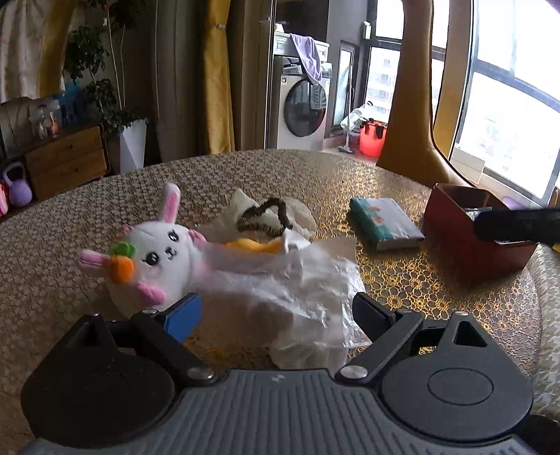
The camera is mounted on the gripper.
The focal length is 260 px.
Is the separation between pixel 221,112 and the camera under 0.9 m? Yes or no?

No.

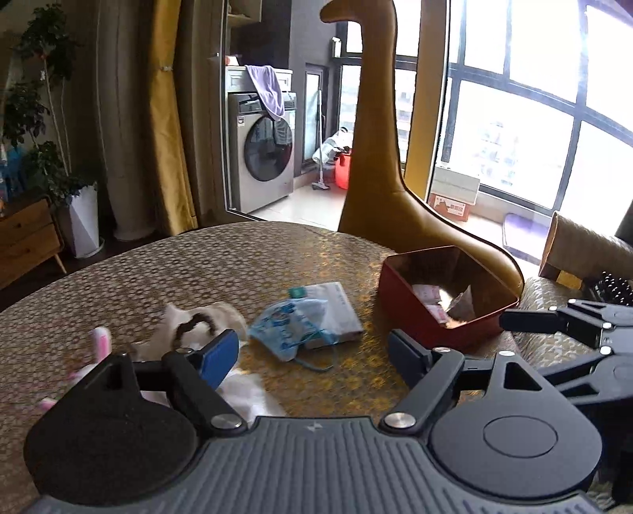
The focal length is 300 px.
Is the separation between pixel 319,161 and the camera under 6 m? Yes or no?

Yes.

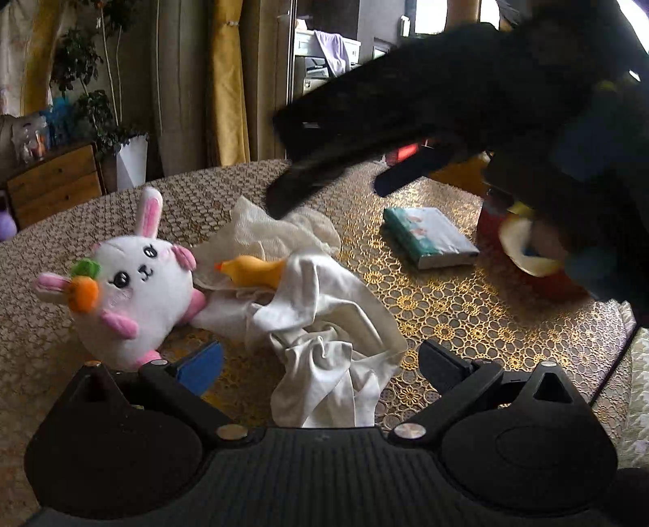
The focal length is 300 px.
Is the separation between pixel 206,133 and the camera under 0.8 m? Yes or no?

No.

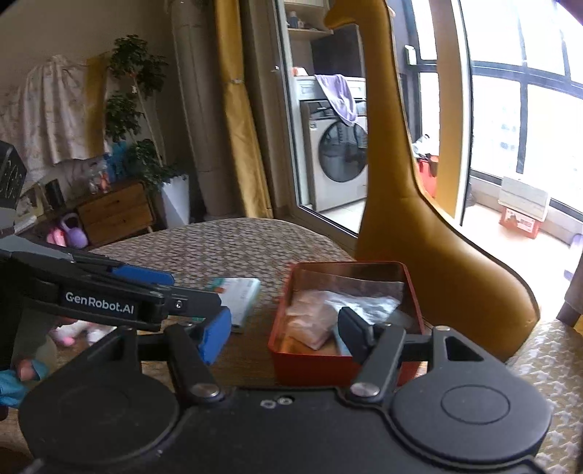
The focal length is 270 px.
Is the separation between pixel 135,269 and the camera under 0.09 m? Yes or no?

No.

